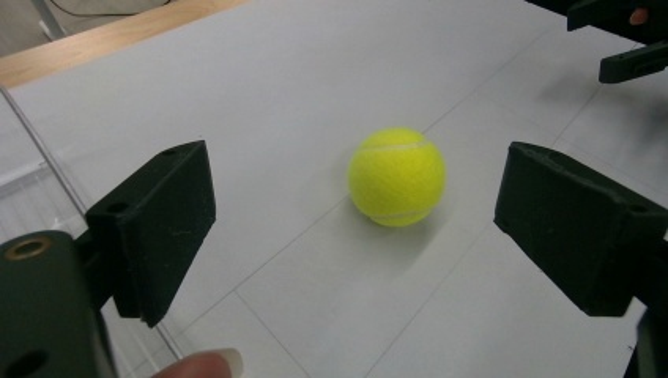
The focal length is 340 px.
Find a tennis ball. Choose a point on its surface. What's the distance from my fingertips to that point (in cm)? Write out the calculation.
Where the fingertips would meet: at (349, 174), depth ≈ 10.8 cm
Tennis ball: at (397, 164), depth ≈ 20.9 cm
Ahead = object depth - fingertip depth = 20.9 - 10.8 = 10.1 cm
Right of the fingertips ≈ 3.4 cm
Down from the fingertips ≈ -1.0 cm
Total distance = √(ahead² + right² + down²) = √(10.1² + 3.4² + (-1.0)²) = 10.7 cm
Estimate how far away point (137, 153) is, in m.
0.28
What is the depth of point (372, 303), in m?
0.22
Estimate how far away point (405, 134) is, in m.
0.22
